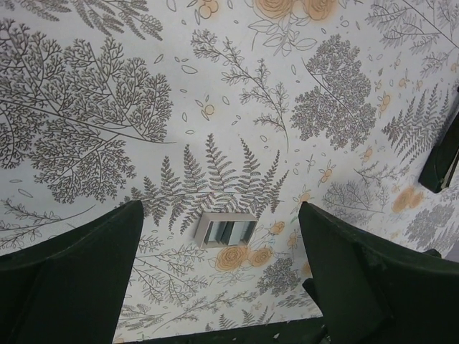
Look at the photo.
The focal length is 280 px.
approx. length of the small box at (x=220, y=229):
6 cm
